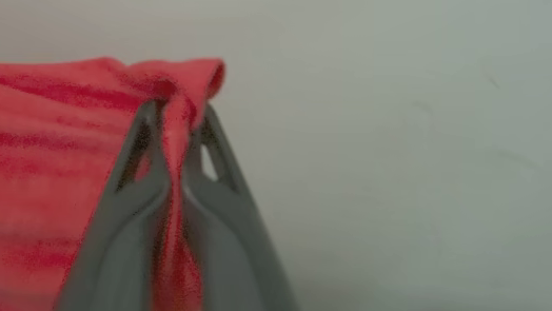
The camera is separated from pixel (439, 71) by 11.0 inches.
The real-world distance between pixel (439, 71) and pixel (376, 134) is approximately 2.0 inches.
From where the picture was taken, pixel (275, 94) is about 11.2 inches away.
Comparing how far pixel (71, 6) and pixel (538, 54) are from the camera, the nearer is pixel (71, 6).
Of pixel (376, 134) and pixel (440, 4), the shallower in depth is pixel (440, 4).
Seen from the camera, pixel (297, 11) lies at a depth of 9.8 inches.
